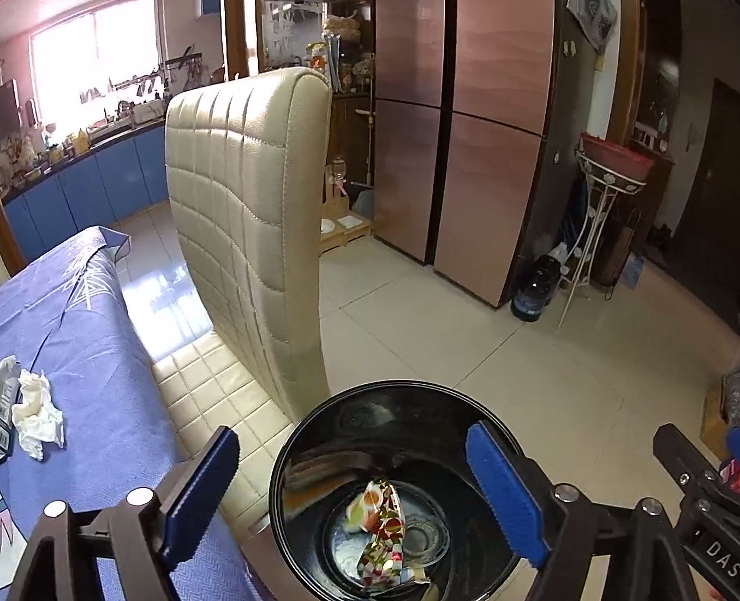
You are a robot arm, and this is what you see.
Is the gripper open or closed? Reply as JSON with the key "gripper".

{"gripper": "open"}

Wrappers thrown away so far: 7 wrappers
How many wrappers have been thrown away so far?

So far, 7 wrappers have been thrown away.

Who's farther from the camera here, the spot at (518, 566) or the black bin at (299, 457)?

The spot at (518, 566).

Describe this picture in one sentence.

A gripper with blue pads is held over a round black bin with a colourful wrapper in it, beside a cream padded chair and a table with a blue cloth, with a kitchen and a large fridge behind.

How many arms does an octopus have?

An octopus has eight arms.

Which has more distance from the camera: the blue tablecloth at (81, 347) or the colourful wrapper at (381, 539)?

The colourful wrapper.

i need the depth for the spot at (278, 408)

21.8 inches.

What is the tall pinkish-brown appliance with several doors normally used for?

Keeping food cold

